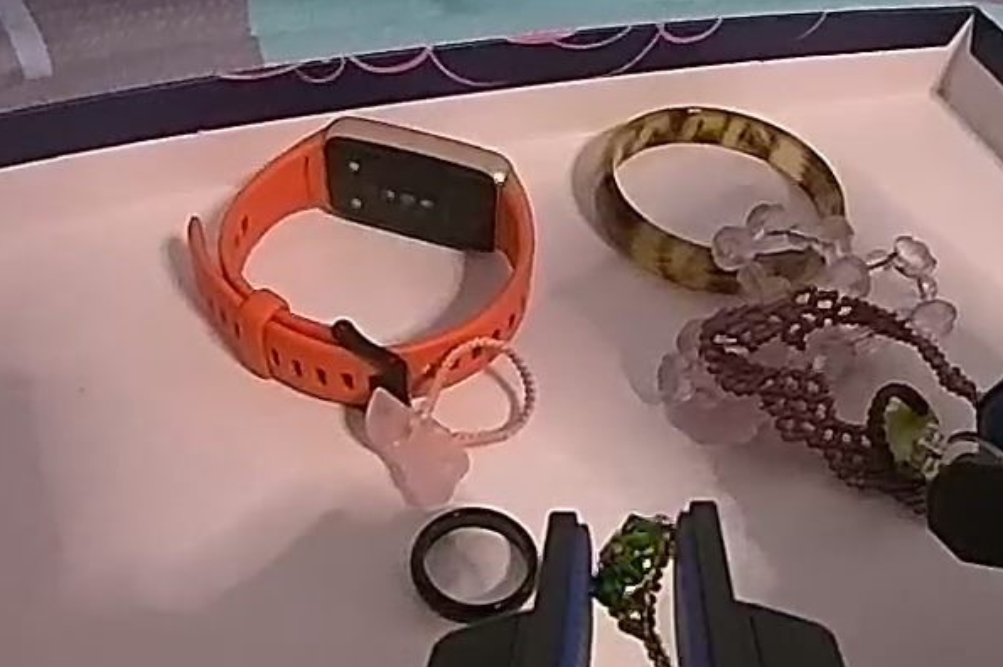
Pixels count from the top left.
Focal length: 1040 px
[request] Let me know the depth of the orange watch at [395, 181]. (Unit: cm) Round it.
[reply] 22 cm.
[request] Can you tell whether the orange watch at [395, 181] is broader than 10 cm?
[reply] No.
